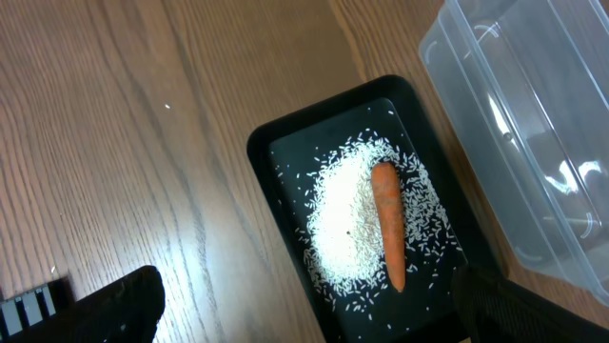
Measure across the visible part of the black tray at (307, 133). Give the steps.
Physical size ~ 20.1 cm
Edges: (293, 262), (460, 190)
Size in the image = sqrt((460 - 293)**2 + (262 - 190)**2) = 182 px
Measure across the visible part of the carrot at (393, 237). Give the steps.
Physical size ~ 13.9 cm
Edges: (382, 163), (402, 291)
Size in the image = sqrt((402 - 382)**2 + (291 - 163)**2) = 130 px
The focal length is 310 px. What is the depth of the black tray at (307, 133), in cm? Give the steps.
Depth = focal length * physical size / size in the image = 310 * 20.1 / 182 = 34.2 cm
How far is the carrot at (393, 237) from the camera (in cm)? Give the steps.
Depth = focal length * physical size / size in the image = 310 * 13.9 / 130 = 33.1 cm
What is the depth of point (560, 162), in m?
0.365
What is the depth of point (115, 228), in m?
0.334
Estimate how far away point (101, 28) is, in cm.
36.3
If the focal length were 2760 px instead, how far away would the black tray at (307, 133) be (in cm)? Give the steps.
Depth = focal length * physical size / size in the image = 2760 * 20.1 / 182 = 304.8 cm
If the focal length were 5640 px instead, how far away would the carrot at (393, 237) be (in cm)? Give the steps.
Depth = focal length * physical size / size in the image = 5640 * 13.9 / 130 = 603.0 cm
